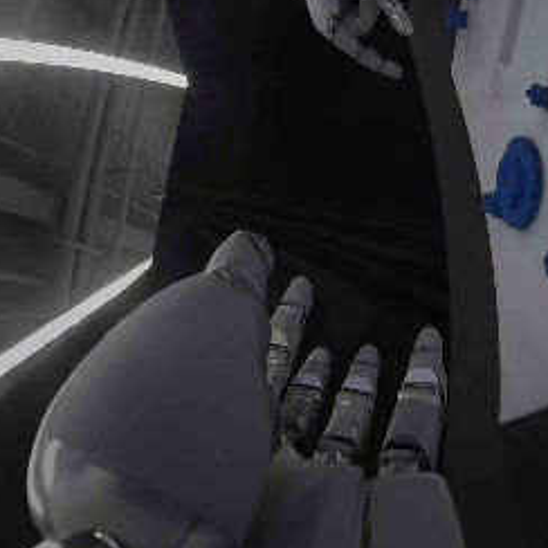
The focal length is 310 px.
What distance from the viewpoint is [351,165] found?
1262 mm

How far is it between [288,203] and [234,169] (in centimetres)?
32.7

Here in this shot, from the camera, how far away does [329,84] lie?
1183 mm

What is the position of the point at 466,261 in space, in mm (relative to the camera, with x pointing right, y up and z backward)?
(220, 8, -316)

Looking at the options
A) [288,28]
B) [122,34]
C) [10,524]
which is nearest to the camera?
[10,524]

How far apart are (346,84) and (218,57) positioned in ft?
2.181

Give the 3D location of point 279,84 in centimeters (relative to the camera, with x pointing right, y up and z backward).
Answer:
(4.8, 68.7, -128.6)

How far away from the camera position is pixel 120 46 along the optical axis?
8.349 feet

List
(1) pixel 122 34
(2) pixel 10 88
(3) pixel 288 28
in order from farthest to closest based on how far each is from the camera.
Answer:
(1) pixel 122 34 > (2) pixel 10 88 > (3) pixel 288 28

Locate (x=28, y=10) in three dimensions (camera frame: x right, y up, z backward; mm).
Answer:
(-1982, 1827, -1592)

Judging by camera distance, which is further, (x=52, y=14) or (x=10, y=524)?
(x=52, y=14)

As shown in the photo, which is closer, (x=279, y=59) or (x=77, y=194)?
(x=279, y=59)

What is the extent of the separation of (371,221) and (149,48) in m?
3.239

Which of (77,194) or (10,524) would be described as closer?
(10,524)

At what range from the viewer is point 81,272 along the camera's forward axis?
195.5 cm

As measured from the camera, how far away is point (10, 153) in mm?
1670

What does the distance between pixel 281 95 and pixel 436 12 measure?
0.993m

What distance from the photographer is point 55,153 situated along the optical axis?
2.054 m

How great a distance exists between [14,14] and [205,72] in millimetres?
1907

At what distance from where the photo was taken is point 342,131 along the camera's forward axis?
1.233 meters

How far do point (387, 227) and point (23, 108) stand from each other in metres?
2.638

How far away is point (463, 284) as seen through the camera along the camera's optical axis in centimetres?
31.7

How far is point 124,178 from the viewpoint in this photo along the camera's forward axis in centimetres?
261.9
